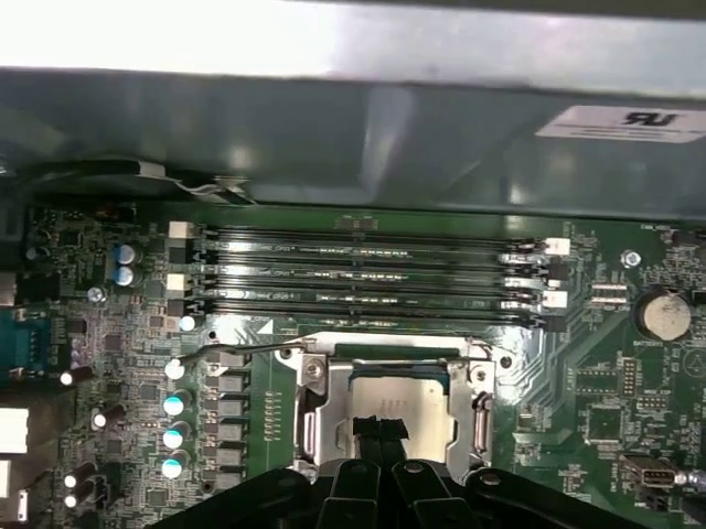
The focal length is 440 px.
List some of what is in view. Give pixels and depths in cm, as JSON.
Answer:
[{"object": "socket", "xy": [320, 407], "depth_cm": 18.4}]

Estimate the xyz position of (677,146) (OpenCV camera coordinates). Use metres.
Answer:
(0.066, -0.025, 0.088)

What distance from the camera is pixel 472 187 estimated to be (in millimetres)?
143

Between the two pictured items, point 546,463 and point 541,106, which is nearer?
point 541,106

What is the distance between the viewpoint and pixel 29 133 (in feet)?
0.352

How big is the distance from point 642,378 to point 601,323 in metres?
0.031

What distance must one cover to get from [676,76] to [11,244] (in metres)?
0.218

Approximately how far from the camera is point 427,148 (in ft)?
0.331

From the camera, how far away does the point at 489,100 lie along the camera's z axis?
7.0 cm

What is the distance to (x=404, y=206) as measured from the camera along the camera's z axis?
0.606 feet

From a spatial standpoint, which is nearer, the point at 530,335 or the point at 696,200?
the point at 696,200

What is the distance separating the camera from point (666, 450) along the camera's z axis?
0.628 feet

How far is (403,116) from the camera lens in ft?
0.269

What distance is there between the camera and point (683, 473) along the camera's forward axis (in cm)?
18.0

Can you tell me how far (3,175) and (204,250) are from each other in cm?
6.9

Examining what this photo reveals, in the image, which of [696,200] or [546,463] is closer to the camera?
[696,200]

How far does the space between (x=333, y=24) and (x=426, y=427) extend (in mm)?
172

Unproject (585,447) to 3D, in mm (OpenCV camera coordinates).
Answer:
(103, 79, 191)
